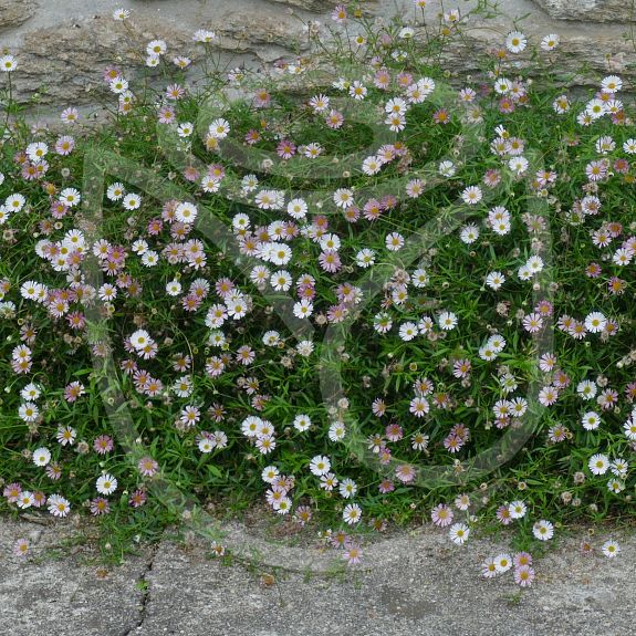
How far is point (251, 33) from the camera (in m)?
3.674
